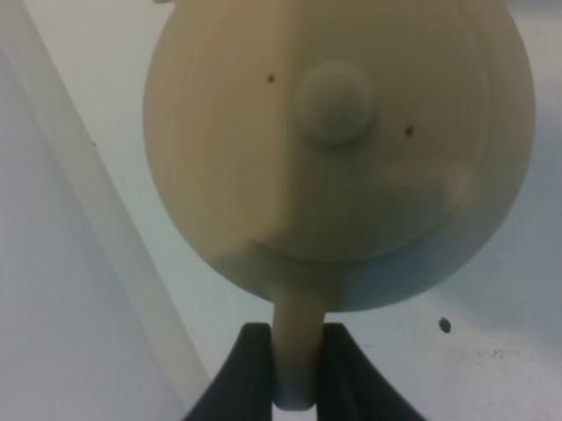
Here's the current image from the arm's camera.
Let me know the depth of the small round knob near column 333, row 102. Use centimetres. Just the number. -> 10.5
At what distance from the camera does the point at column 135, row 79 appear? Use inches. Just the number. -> 11.9
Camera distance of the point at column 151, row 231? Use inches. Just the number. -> 14.3
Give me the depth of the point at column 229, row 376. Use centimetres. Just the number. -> 9.6
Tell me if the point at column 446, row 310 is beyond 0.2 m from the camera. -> Yes.
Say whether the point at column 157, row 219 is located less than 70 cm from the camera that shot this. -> Yes.
